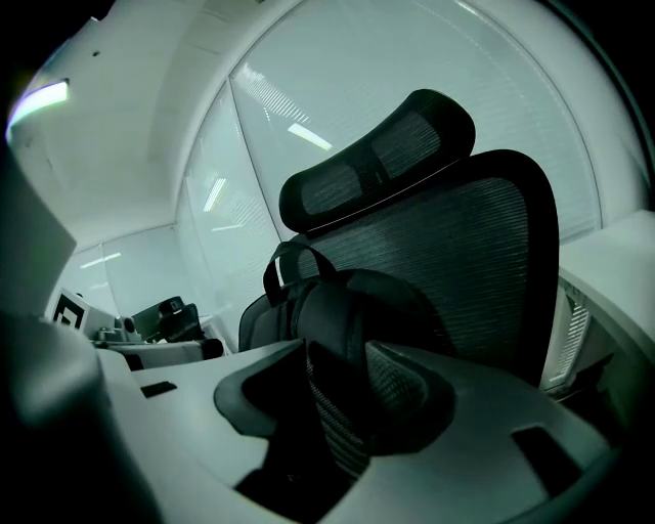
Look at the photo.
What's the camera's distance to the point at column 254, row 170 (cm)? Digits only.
63.8
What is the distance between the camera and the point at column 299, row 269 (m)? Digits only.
0.383
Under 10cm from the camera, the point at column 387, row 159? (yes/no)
no
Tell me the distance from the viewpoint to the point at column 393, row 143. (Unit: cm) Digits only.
20.8
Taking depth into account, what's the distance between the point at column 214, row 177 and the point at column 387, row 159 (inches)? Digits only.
46.6
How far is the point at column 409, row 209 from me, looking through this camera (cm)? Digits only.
21.9
